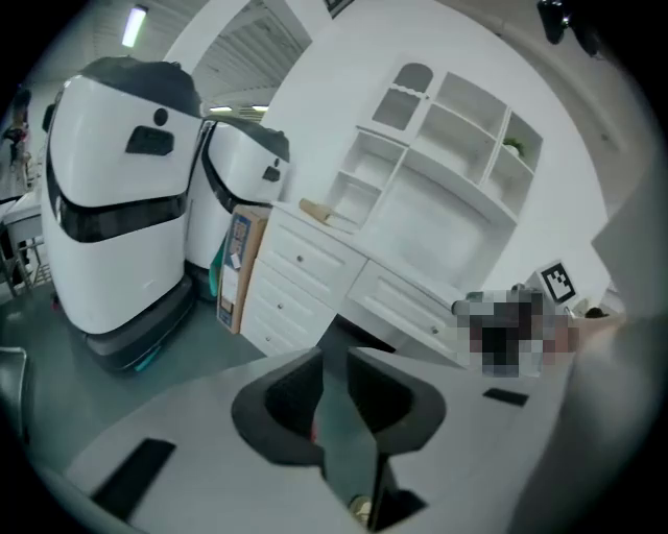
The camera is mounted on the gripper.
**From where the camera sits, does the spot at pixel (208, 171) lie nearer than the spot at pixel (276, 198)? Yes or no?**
Yes.

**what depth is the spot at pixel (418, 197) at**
89.3 cm.

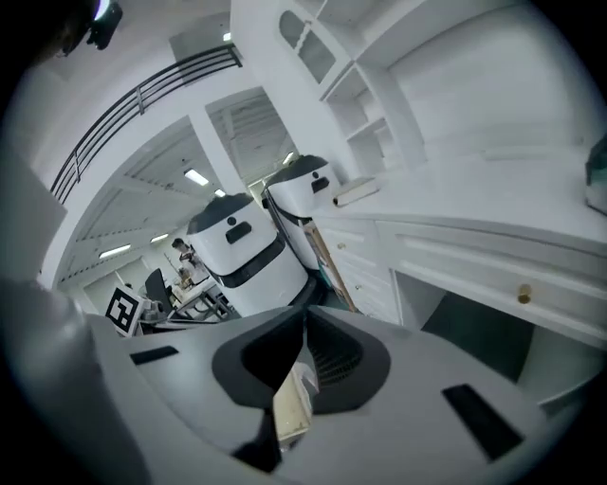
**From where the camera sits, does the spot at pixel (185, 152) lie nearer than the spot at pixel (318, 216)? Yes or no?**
No.

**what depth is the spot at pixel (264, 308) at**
88.4 cm.

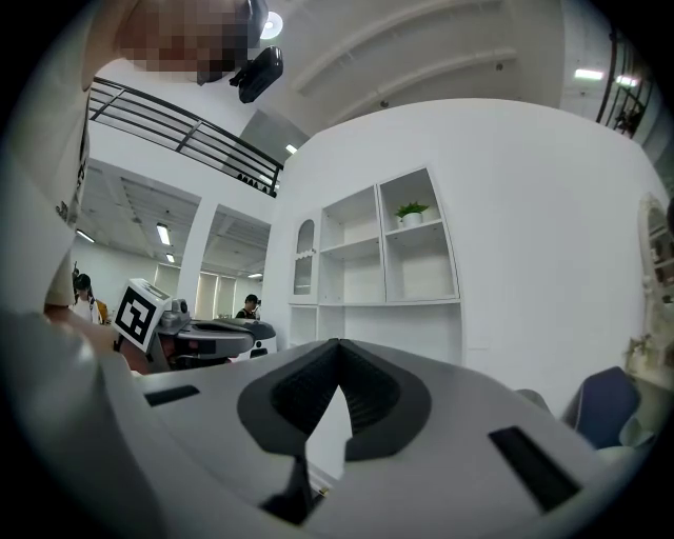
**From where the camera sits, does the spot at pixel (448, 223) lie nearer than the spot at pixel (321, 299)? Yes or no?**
Yes.

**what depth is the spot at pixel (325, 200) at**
150.0 cm.

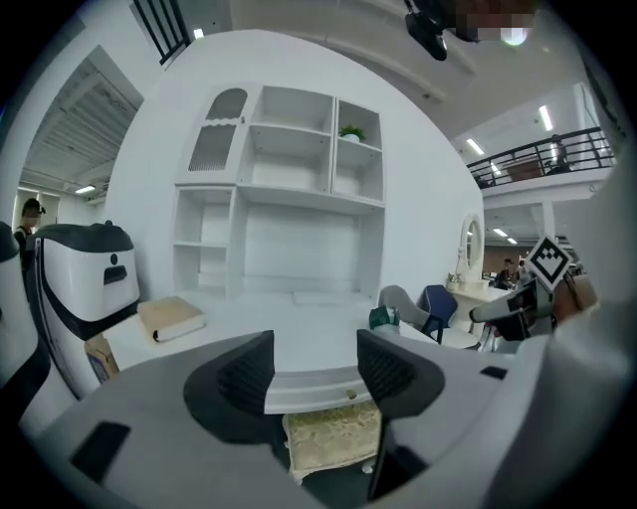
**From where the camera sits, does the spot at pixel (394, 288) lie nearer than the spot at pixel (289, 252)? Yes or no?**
No.

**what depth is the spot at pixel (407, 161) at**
101.3 cm.

